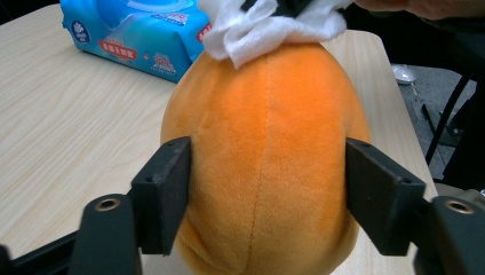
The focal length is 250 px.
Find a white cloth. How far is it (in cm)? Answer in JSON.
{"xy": [246, 33], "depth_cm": 9.3}
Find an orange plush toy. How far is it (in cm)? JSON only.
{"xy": [264, 107], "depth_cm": 7.8}
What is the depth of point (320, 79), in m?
0.09
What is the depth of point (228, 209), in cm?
7.5
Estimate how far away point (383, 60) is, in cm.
32.7
